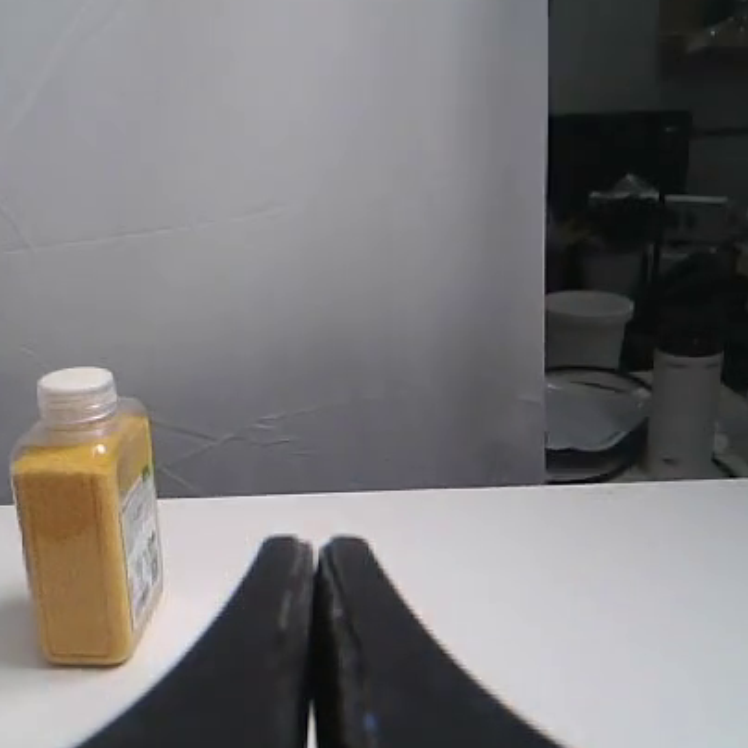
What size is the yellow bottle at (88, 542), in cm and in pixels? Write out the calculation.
True size ≈ 16.6 cm
Edges: (73, 369), (100, 668)
Apparent size = √((100 - 73)² + (668 - 369)²) = 300 px
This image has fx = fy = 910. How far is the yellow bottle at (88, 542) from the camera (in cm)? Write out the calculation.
Depth = focal length × true size / apparent size = 910 × 16.6 / 300 = 50.4 cm
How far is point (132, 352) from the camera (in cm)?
90.8
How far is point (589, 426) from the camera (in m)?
1.145
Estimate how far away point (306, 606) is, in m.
0.096
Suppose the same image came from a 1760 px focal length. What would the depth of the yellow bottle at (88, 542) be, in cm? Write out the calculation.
Depth = focal length × true size / apparent size = 1760 × 16.6 / 300 = 97.4 cm
